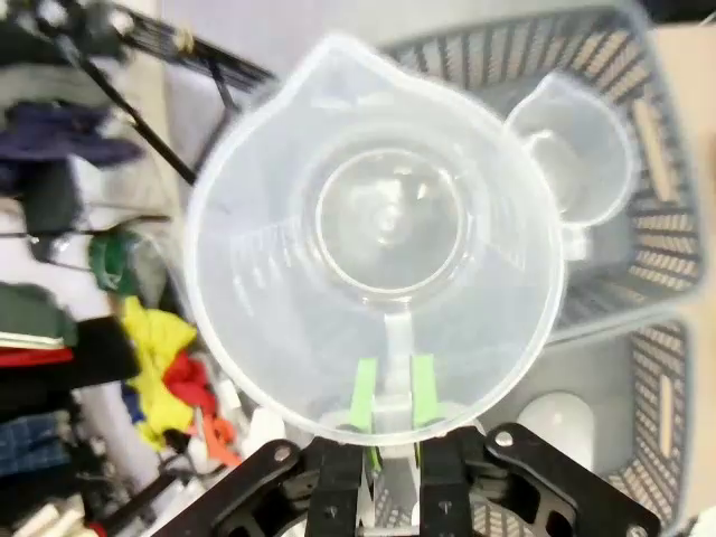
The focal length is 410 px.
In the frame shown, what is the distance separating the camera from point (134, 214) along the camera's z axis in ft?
4.75

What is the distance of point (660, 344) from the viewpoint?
0.27 meters

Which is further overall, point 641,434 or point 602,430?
point 602,430

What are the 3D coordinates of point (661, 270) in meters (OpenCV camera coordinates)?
(0.245, -0.004, 0.267)

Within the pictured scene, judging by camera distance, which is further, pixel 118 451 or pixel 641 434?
pixel 118 451

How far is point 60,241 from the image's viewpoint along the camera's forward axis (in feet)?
3.95

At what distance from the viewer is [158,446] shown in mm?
1378

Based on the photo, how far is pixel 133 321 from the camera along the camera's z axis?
1.30 m

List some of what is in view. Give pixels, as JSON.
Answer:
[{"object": "clear measuring beaker", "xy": [374, 224]}]

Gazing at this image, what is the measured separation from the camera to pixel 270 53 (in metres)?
1.35

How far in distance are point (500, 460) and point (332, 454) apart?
0.148 feet

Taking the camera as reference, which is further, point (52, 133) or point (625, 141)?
point (52, 133)

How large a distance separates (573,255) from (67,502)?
4.344 ft

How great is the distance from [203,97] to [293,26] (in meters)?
0.44

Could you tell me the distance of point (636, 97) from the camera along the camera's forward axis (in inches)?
9.60

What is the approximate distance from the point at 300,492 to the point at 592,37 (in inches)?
13.67

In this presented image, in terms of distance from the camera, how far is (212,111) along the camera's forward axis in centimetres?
137.4

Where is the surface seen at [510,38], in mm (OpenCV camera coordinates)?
(110, -173, 248)
